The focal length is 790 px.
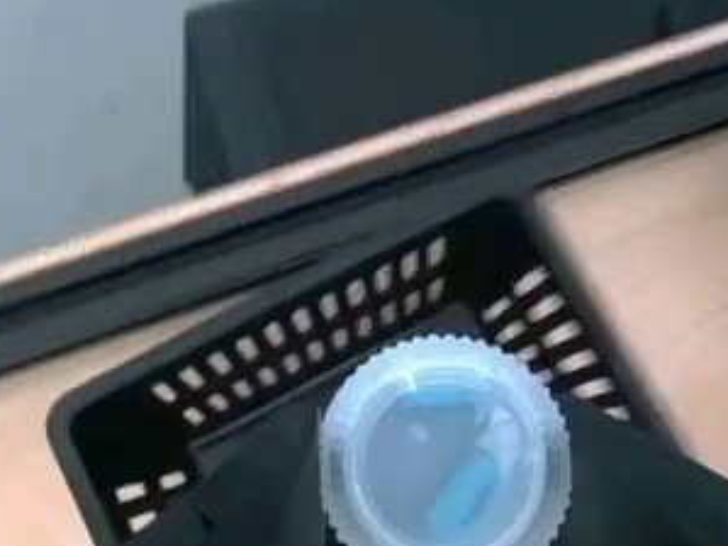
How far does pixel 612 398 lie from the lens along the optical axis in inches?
6.57

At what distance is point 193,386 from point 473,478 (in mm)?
98

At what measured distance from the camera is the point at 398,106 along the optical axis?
580 millimetres

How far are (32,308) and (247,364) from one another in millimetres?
64

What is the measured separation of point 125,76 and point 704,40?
40.76 inches

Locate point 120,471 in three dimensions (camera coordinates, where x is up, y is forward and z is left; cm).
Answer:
(-4.1, 16.3, 5.1)

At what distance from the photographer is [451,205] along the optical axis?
0.167 m

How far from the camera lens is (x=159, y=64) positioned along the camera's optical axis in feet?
3.724

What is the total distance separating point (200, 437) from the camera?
201 millimetres

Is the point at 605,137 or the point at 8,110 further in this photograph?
the point at 8,110

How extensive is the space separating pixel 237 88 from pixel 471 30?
180 mm

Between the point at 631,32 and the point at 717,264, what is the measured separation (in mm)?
431

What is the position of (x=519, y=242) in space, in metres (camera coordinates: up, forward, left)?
(0.007, 0.173, -0.034)

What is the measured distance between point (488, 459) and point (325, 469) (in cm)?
1.9

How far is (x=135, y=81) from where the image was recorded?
1129mm

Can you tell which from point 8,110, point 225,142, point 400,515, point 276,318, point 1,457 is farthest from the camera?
point 8,110

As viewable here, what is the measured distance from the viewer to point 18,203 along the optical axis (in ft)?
3.561

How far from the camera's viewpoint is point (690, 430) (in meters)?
0.209

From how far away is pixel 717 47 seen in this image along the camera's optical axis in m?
0.214

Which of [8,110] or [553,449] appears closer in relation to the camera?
[553,449]

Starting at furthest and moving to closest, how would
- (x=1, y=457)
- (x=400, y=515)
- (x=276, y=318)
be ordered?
(x=1, y=457) > (x=276, y=318) > (x=400, y=515)

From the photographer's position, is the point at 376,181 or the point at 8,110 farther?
the point at 8,110

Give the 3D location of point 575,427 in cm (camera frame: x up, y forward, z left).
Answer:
(-1.9, 9.4, -2.5)
